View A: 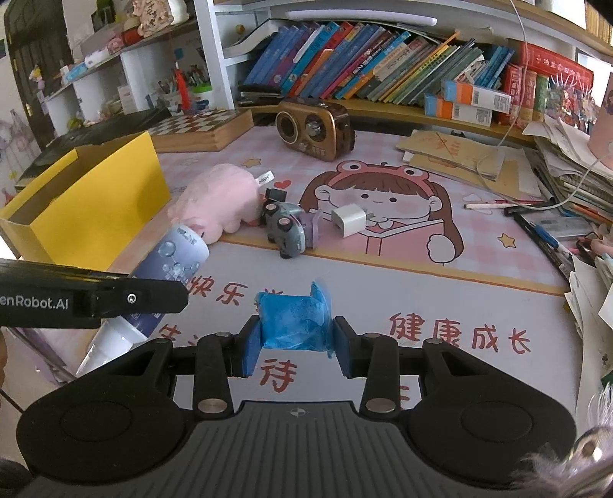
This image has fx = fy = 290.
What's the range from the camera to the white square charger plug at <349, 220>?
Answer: 28.9cm
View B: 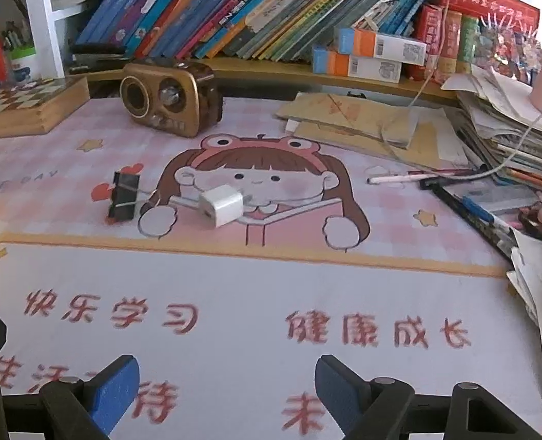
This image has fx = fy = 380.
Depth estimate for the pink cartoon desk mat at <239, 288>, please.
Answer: 27.2cm
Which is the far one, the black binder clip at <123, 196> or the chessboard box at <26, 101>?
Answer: the chessboard box
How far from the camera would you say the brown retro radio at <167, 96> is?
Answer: 42.9cm
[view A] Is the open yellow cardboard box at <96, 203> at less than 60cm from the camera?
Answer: yes
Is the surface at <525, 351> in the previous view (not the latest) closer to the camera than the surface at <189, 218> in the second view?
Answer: yes
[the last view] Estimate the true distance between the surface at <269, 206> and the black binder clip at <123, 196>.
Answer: 13.1cm
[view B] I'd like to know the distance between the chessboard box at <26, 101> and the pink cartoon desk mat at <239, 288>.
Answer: 46.8cm
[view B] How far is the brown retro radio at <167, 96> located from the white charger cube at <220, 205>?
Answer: 19.6cm
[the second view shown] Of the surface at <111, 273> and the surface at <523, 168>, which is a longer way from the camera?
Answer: the surface at <523, 168>
